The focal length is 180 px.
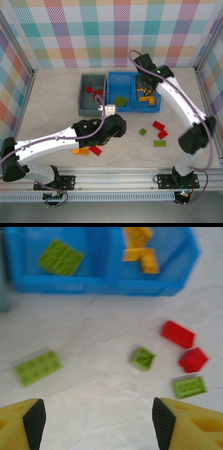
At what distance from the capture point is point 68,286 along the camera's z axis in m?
0.29

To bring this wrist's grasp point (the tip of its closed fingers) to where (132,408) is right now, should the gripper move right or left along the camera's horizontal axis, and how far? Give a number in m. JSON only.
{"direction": "right", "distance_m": 0.042}

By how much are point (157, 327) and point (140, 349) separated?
82mm

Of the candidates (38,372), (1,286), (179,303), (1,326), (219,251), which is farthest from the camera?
(219,251)

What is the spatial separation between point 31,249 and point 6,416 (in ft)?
1.17

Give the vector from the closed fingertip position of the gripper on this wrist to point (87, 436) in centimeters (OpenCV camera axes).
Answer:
(-3.1, 11.5, 18.2)

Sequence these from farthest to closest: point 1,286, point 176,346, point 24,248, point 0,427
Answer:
point 176,346 → point 24,248 → point 1,286 → point 0,427

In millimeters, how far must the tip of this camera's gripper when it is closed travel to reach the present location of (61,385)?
209

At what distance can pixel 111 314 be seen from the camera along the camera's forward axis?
0.36m

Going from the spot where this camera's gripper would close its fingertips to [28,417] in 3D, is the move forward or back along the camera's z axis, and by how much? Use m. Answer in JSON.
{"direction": "back", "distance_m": 0.022}

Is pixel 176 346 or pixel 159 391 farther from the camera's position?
pixel 176 346

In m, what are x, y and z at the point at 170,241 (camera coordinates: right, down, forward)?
(0.118, -0.195, 0.374)

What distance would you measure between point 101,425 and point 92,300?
0.22 metres

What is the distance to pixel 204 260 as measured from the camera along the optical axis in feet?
1.67

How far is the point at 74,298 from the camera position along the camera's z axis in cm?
33.9

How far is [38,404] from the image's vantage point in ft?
0.27

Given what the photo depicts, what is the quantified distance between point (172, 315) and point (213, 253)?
0.27 metres

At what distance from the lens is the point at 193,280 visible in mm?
468

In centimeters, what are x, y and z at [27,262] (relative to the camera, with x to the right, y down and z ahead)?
(-15.6, -14.0, 32.4)

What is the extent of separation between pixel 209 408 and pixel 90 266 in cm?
36.5

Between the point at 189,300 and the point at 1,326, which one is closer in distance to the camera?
the point at 1,326

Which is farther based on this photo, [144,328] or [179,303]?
[179,303]

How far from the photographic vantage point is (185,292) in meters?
0.45

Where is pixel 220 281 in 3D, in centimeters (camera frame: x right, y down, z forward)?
(28.5, -14.9, 50.1)

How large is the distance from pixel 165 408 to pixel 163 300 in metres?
0.36

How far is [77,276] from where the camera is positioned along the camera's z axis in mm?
353

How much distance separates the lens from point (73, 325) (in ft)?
1.06
